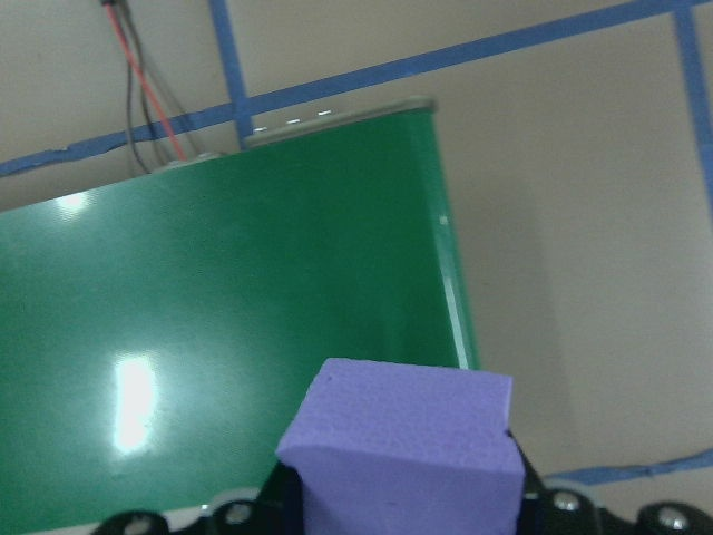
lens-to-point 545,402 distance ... 29 centimeters
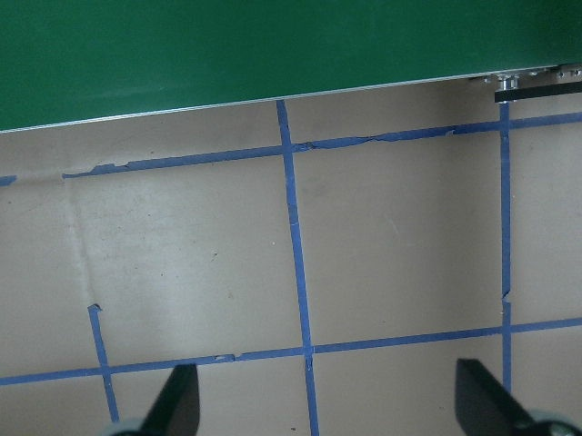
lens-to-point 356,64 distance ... 38 centimeters
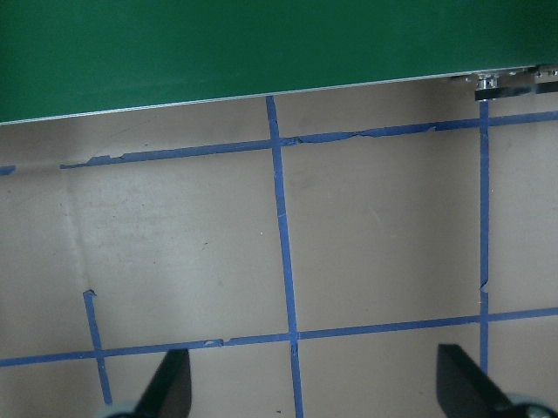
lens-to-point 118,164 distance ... 47 centimeters
